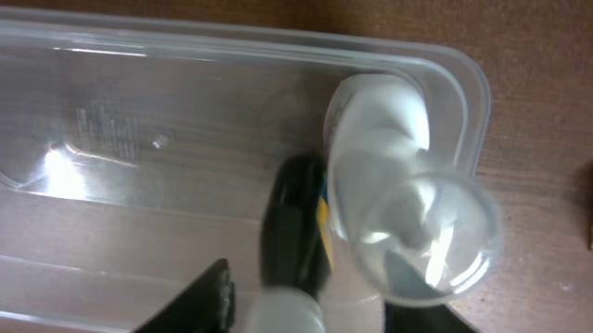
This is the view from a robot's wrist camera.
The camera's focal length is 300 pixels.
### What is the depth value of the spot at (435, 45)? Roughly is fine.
Approx. 7 in.

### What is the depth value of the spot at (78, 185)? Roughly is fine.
Approx. 9 in.

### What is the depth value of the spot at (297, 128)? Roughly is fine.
Approx. 8 in.

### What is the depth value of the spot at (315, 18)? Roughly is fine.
Approx. 7 in.

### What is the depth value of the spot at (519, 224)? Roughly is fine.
Approx. 8 in.

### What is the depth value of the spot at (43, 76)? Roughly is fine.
Approx. 8 in.

